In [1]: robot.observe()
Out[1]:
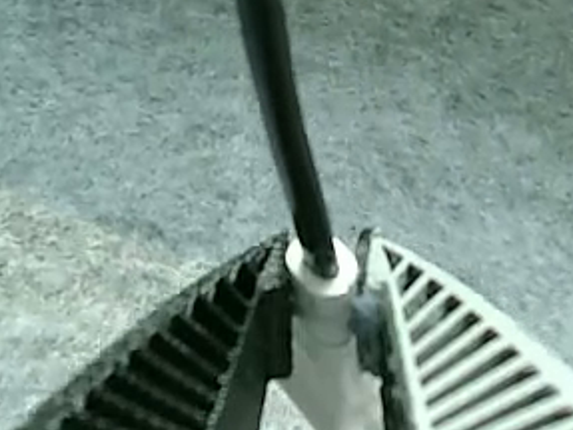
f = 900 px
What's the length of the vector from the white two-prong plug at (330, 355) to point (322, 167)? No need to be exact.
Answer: 12 centimeters
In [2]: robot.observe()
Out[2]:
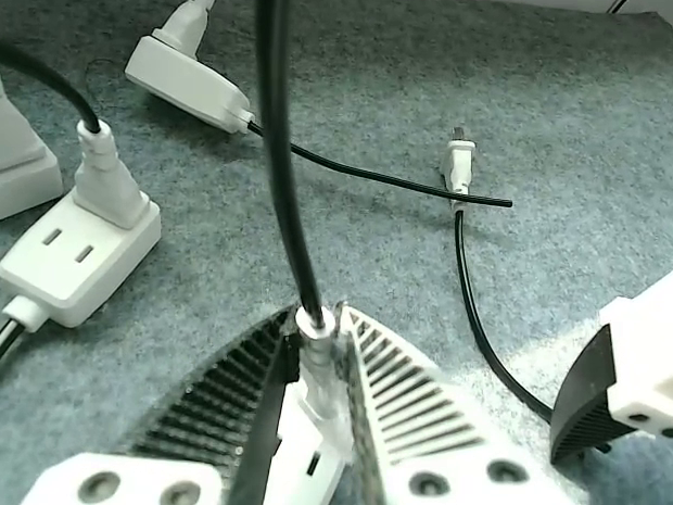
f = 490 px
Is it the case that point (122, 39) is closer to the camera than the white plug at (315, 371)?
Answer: No
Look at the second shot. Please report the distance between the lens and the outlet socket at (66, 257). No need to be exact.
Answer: 16 centimeters
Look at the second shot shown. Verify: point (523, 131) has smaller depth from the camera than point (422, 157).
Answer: No
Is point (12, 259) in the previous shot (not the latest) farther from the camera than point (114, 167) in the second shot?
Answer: Yes
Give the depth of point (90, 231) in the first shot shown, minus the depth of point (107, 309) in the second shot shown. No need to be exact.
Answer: 4 centimeters
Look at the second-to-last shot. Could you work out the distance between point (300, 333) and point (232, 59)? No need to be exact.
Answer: 14 centimeters
